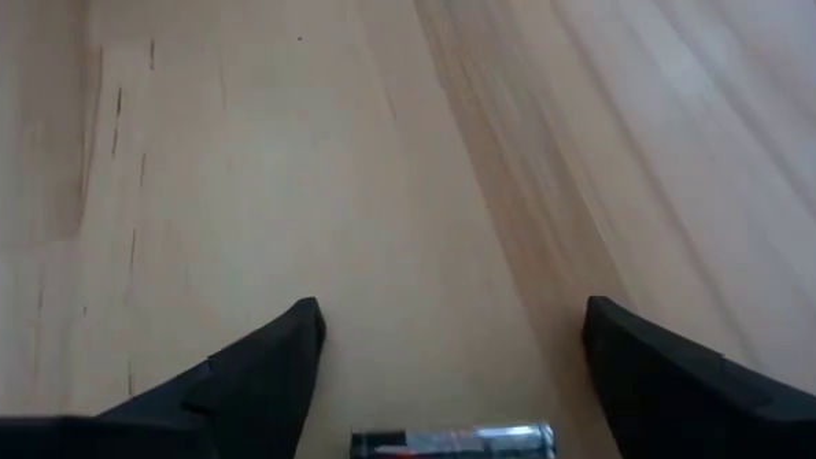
Query: Quick one: fingertip distance to the small battery? No need to be exact. Tell me briefly.
Result: Around 3 cm, I'd say.
